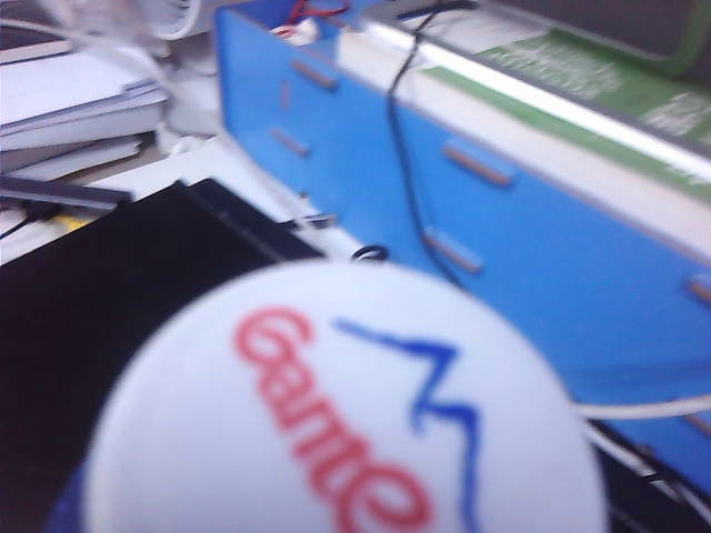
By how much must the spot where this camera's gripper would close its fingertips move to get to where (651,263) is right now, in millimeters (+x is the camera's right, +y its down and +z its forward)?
(136, -38, 127)

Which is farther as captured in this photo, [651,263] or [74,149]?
[74,149]

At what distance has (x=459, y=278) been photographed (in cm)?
30.5

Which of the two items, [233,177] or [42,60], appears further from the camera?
[42,60]

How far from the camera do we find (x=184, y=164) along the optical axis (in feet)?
1.37

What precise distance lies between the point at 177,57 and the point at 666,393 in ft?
1.71

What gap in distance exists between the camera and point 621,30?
1.174ft

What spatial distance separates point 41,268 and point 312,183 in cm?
17.9

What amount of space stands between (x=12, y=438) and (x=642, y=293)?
0.928ft

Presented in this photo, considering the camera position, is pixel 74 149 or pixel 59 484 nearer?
pixel 59 484

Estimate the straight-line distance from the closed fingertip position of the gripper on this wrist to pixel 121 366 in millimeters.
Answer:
185

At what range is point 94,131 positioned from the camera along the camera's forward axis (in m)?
0.46

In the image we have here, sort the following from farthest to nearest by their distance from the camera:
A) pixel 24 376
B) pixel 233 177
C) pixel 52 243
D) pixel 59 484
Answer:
1. pixel 233 177
2. pixel 52 243
3. pixel 24 376
4. pixel 59 484

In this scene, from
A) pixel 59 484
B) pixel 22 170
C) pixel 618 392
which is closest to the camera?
pixel 59 484

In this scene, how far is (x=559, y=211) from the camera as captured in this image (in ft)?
0.80

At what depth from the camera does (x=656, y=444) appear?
0.26m

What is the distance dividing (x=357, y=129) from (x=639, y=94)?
0.17 metres

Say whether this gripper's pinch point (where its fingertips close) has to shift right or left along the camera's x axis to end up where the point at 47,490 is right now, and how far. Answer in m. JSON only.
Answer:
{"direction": "left", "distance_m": 0.117}

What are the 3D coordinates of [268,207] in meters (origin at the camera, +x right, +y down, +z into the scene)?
(-0.070, -0.043, 0.379)

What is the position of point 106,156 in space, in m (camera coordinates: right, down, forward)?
(-0.247, -0.105, 0.490)

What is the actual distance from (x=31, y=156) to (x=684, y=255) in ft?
1.60

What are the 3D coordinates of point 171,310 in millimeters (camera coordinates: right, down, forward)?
(-102, 25, 273)

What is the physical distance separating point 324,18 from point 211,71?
7.77 inches

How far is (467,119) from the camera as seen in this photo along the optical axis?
0.893 ft

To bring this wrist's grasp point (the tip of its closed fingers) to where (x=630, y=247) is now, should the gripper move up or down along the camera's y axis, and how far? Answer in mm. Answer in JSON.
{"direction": "up", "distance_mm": 45}

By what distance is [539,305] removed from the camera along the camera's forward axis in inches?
10.71

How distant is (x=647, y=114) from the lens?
28.1 cm
